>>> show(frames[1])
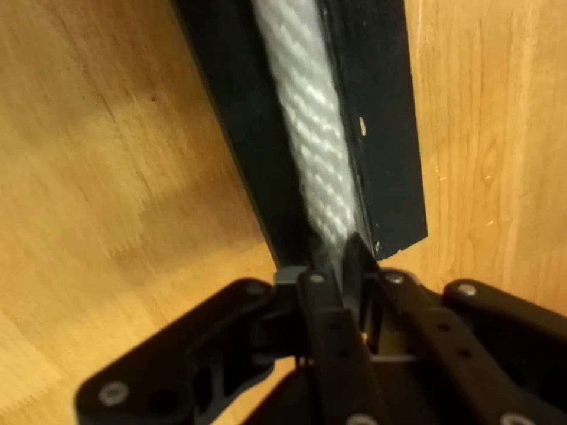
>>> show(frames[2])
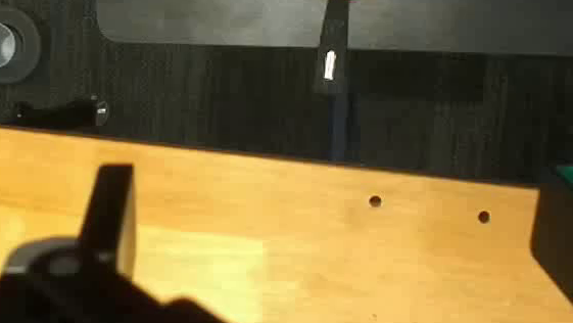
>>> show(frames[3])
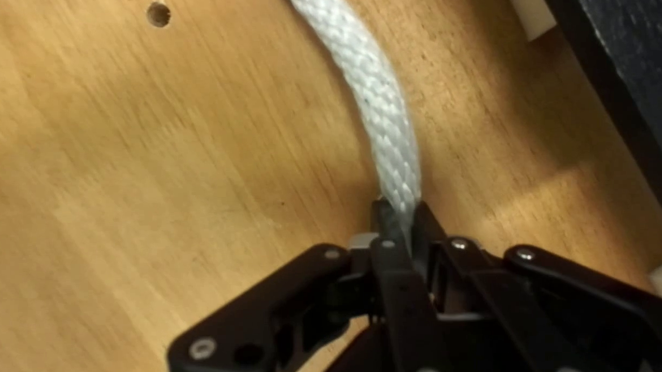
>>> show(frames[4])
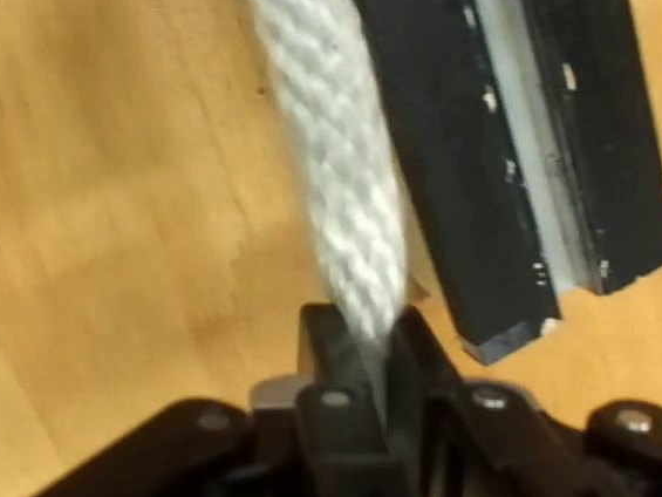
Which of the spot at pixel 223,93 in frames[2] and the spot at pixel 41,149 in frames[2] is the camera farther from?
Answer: Comparing the spot at pixel 41,149 in frames[2] and the spot at pixel 223,93 in frames[2], the more distant object is the spot at pixel 223,93 in frames[2].
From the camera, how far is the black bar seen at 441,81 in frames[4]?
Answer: From the look of it, the black bar seen at 441,81 in frames[4] is 218 millimeters from the camera.
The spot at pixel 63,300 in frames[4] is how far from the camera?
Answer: The camera sees the spot at pixel 63,300 in frames[4] at a depth of 258 millimeters.
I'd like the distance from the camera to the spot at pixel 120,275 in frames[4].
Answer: The camera sees the spot at pixel 120,275 in frames[4] at a depth of 263 millimeters.
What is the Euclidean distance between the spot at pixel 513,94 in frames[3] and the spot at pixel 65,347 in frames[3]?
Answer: The real-world distance between the spot at pixel 513,94 in frames[3] and the spot at pixel 65,347 in frames[3] is approximately 225 millimeters.
